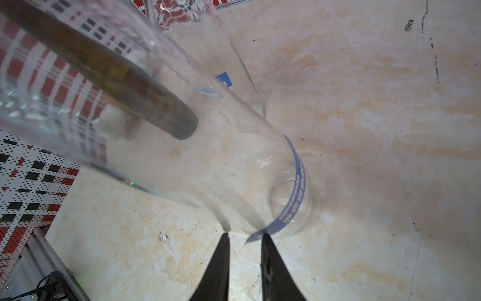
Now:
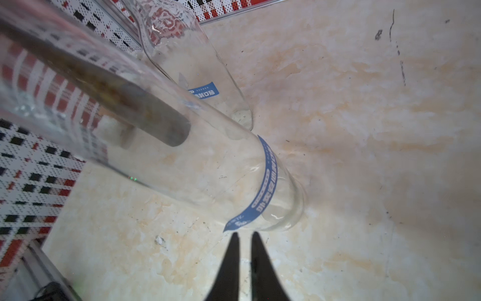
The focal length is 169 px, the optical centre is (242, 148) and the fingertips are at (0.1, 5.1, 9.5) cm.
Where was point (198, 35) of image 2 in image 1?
[211, 19]
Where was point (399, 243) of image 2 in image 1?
[427, 258]
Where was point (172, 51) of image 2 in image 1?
[182, 36]
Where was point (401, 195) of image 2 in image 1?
[430, 205]
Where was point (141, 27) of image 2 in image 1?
[149, 8]
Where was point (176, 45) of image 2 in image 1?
[187, 28]
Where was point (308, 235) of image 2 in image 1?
[323, 242]
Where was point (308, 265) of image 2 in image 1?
[323, 274]
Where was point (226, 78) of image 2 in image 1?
[239, 68]
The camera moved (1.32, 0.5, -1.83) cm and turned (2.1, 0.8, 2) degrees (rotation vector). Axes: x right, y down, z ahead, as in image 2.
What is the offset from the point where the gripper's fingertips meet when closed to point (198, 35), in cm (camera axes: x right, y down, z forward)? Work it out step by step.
In image 1: (211, 19)
Lens distortion: small
Corrected for the turn = (211, 19) rotated by (-2.1, -0.8, -2) degrees = (205, 29)
Disparity in x = 205 - 198 = 7 px, too small to triangulate
Depth by eye ≈ 18.3 cm
Right of the camera ≈ -4.8 cm
Down from the camera ≈ -11.4 cm
Offset = (right, down, depth) - fingertips = (-4.8, -11.4, 18.3) - (0.1, 5.1, 9.5) = (-4.9, -16.5, 8.8) cm
Between the fingers? no
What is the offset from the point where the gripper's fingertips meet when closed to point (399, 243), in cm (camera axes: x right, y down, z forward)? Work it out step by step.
In image 1: (427, 258)
Lens distortion: small
Corrected for the turn = (427, 258) rotated by (-2.1, -0.8, -2) degrees = (430, 259)
Disparity in x = 430 - 399 = 31 px
Pixels from centre = 430 - 242 = 188 px
Depth = (focal length × move right - pixels from centre × move ahead) / disparity = (169 × 1.32 - 188 × (-1.83)) / 31 = (223.08 - (-344.04)) / 31 = 567.12 / 31 = 18.3 cm
Right of the camera ≈ 17.1 cm
Down from the camera ≈ 9.7 cm
Offset = (right, down, depth) - fingertips = (17.1, 9.7, 18.3) - (0.1, 5.1, 9.5) = (17.0, 4.6, 8.8) cm
Between the fingers? no
